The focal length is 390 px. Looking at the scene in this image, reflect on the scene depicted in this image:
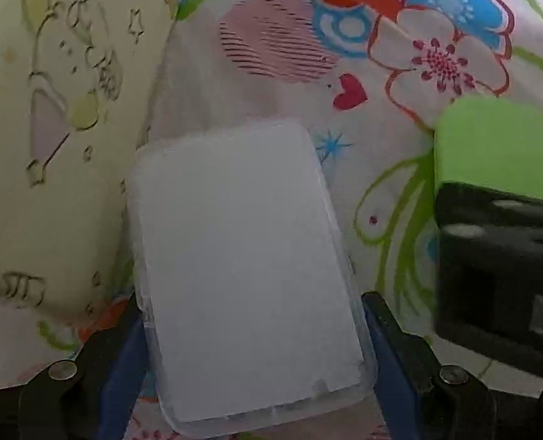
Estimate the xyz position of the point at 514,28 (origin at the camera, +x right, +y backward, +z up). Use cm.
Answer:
(13.5, -16.4, 10.2)

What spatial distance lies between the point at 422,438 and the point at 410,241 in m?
0.080

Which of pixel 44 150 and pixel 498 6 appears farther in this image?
pixel 498 6

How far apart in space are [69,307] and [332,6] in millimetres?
169

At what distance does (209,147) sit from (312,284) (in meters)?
0.046

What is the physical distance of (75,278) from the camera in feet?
0.311

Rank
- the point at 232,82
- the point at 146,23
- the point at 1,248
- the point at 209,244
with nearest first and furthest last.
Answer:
the point at 1,248
the point at 209,244
the point at 146,23
the point at 232,82

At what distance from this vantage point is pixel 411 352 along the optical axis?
8.3cm

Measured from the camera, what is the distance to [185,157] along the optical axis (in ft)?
0.343

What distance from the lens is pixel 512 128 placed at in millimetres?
138

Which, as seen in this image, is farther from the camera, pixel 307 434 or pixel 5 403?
pixel 307 434

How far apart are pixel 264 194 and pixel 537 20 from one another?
0.203 metres

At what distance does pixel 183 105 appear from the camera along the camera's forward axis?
151 millimetres

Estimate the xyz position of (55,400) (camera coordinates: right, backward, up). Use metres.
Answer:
(-0.042, -0.062, -0.036)

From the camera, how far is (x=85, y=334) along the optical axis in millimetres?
124

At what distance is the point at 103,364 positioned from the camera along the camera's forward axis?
7.6 cm

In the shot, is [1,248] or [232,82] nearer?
[1,248]

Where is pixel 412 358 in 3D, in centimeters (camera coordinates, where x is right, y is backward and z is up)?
(3.3, -8.2, -3.2)

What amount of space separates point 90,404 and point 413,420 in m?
0.065

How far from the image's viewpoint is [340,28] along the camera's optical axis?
16.2 cm

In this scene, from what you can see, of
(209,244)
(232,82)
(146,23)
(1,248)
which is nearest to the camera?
(1,248)

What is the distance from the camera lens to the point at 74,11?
0.078m

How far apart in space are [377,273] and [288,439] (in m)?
0.063
